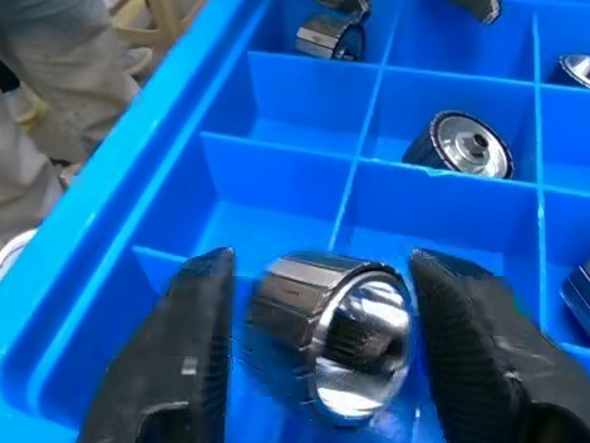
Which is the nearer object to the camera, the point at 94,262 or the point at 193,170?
the point at 94,262

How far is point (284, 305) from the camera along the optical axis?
9.8 centimetres

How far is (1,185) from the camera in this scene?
2.566ft

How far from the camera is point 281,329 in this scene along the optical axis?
0.10 meters

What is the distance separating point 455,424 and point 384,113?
0.420 feet

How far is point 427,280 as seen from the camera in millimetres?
90

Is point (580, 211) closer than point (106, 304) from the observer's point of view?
No

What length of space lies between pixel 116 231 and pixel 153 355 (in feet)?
0.22

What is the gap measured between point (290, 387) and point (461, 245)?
0.09m

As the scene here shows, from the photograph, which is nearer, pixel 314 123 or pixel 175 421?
pixel 175 421

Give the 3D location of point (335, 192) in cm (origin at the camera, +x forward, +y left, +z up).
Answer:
(16.1, -1.3, 0.9)

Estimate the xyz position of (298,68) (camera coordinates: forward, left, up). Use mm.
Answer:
(178, -1, 55)

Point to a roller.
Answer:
(328, 335)

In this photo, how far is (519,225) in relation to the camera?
0.499 feet

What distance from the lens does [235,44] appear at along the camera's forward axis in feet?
0.59

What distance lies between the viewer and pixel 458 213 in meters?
0.16

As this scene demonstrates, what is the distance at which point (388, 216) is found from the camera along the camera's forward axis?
0.540ft
